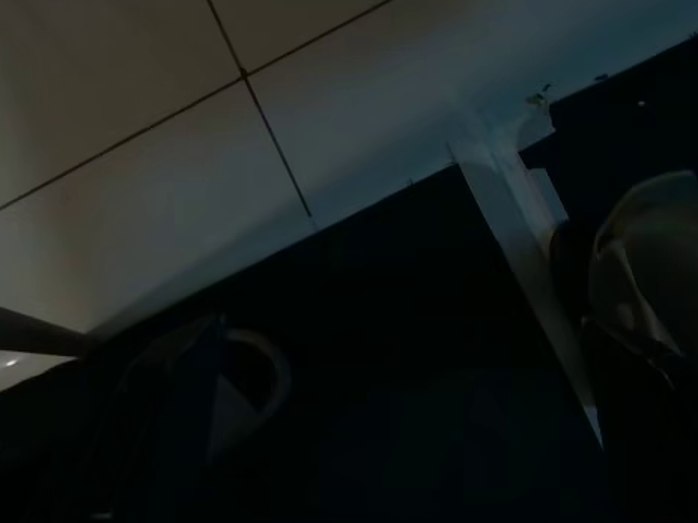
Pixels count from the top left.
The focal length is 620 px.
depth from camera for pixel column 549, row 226 It's roughly 0.554 metres from the lens.
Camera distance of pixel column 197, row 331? It's roughly 0.099 metres from the lens.
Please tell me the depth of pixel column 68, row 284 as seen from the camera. Estimated at 0.656 metres.
